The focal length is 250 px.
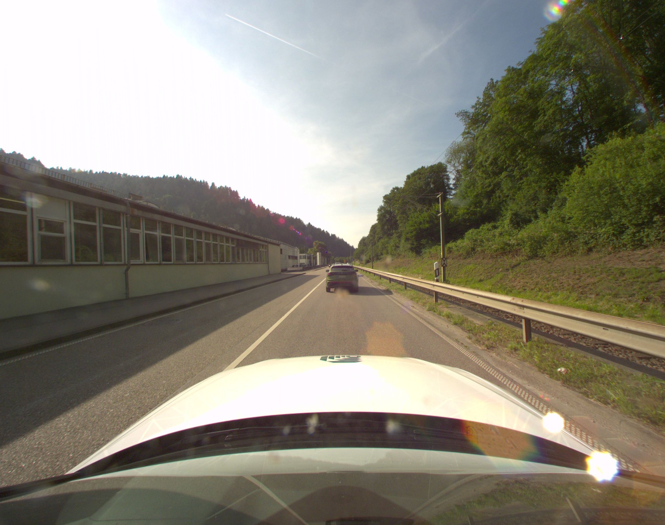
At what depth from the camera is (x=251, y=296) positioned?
38.0 ft

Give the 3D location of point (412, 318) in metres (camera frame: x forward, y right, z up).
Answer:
(6.59, 2.00, -1.50)

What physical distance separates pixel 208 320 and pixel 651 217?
1910 cm

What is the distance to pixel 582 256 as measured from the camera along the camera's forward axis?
14429mm

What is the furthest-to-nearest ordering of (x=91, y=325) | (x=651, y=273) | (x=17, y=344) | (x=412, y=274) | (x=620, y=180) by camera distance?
(x=412, y=274) → (x=620, y=180) → (x=651, y=273) → (x=91, y=325) → (x=17, y=344)

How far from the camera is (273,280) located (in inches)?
836

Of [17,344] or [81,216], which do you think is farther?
[81,216]

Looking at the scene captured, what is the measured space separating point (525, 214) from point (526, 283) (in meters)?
16.5

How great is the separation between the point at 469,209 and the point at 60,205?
1796 inches

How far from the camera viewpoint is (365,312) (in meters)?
7.57

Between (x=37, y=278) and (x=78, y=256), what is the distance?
1391mm

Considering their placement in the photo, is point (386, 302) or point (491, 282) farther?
point (491, 282)

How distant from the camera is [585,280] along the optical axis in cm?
1198

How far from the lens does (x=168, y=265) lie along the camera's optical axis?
13051 mm

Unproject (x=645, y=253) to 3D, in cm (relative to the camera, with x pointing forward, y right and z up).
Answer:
(1140, 1412, 32)

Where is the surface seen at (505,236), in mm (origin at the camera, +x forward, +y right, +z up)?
(25845, 17460, 2481)

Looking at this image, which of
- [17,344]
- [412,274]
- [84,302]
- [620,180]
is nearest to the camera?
[17,344]

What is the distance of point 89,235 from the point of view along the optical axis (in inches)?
404

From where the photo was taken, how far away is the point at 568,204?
16.7 meters

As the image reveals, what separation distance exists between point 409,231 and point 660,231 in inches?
1385

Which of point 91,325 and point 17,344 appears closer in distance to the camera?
point 17,344

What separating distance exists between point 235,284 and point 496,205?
41.7 metres

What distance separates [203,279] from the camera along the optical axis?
16.2 metres
